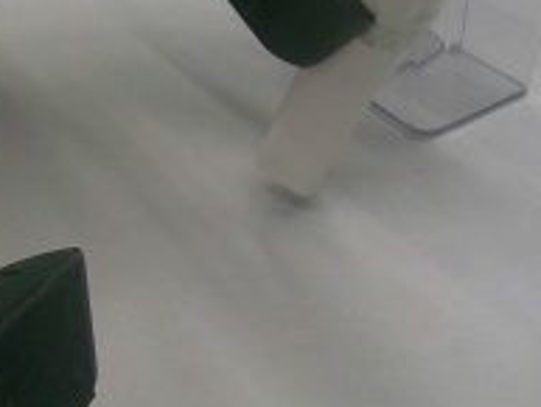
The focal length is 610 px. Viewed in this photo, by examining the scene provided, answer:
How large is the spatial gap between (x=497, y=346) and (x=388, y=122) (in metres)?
0.103

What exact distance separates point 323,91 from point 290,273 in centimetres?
5.4

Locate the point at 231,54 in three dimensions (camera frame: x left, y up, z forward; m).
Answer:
(0.017, 0.065, 0.273)

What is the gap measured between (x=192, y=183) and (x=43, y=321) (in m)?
0.136

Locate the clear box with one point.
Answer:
(497, 23)

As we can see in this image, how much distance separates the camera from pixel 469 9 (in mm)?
207

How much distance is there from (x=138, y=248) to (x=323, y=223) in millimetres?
57

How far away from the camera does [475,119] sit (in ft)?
0.745

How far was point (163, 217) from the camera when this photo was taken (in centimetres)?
19.5

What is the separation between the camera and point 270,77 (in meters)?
0.257

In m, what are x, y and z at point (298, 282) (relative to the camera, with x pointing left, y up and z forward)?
(-0.008, -0.022, 0.171)

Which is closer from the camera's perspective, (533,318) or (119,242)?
(533,318)

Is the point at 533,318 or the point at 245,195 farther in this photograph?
the point at 245,195

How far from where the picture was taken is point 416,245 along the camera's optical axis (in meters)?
0.179

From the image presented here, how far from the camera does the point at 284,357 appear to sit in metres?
0.153

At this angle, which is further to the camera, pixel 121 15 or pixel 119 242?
pixel 121 15

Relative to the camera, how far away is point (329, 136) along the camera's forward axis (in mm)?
162

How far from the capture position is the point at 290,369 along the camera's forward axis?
0.150m
